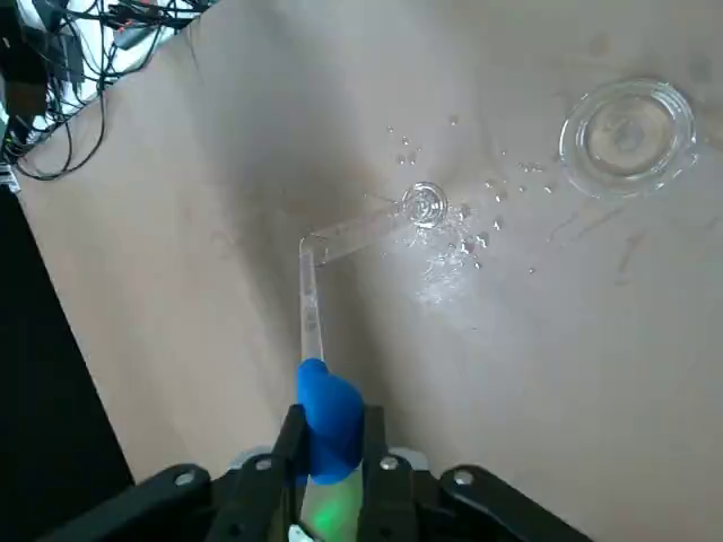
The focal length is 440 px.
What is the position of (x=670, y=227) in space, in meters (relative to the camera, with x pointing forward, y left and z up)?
(0.439, -0.311, 0.046)

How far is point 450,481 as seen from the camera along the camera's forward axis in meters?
0.102

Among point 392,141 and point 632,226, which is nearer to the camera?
point 632,226

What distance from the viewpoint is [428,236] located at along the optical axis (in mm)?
584

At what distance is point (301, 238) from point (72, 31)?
0.650 meters

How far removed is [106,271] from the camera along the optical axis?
106.6 centimetres

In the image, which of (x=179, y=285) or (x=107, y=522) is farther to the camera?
(x=179, y=285)

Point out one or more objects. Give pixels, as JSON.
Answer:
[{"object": "pipette", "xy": [311, 296]}]

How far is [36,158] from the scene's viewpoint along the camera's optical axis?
1090 mm

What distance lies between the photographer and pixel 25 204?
119.8 centimetres

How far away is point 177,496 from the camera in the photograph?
9.6cm

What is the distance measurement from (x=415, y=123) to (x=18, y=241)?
1.247 metres

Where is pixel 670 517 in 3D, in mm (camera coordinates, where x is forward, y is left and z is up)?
(526, -372, -296)

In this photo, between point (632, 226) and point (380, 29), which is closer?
point (632, 226)

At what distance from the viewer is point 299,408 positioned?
0.471 feet

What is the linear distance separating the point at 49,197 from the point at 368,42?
39.15 inches

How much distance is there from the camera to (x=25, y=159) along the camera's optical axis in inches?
44.13

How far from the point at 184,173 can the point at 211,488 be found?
2.607ft
